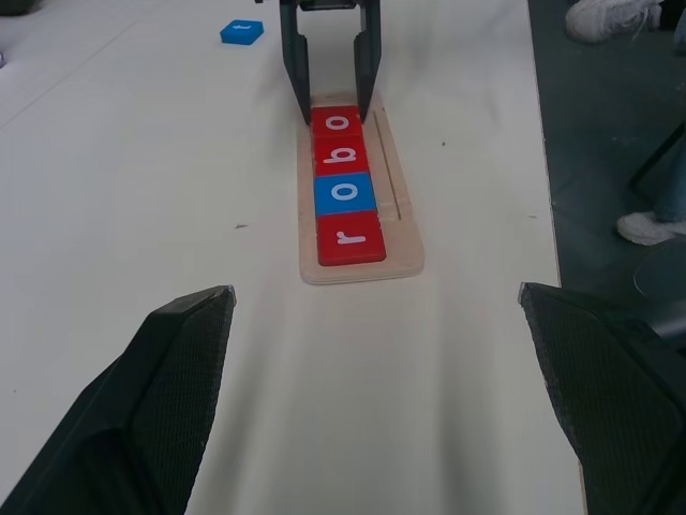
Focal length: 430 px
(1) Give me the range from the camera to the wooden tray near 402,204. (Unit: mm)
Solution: Approximately 229 mm.
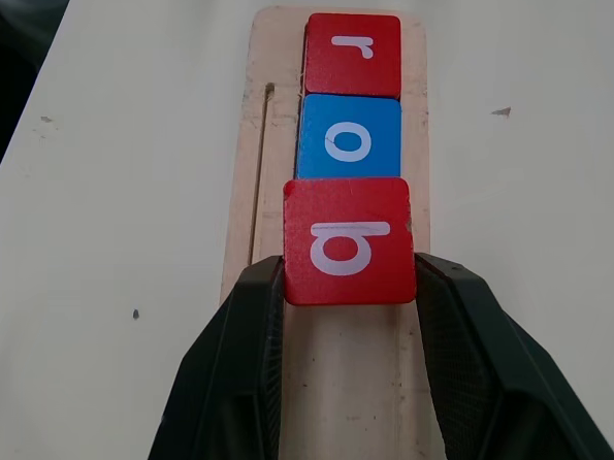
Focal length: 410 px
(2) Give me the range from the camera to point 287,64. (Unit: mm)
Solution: Approximately 145 mm.
